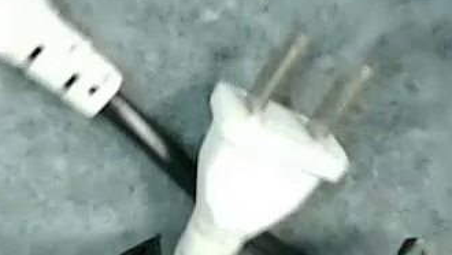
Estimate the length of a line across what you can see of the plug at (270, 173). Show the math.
Actual size ~ 2.1 cm
Opposite edges: (199, 156), (317, 185)
Apparent size = sqrt((317 - 199)**2 + (185 - 156)**2) = 122 px
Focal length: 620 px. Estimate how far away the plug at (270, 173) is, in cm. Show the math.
Depth = focal length * actual size / apparent size = 620 * 2.1 / 122 = 10.7 cm
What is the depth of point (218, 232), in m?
0.108
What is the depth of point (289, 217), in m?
0.123
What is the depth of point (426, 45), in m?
0.108
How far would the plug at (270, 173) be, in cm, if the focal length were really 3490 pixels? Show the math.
Depth = focal length * actual size / apparent size = 3490 * 2.1 / 122 = 60.1 cm
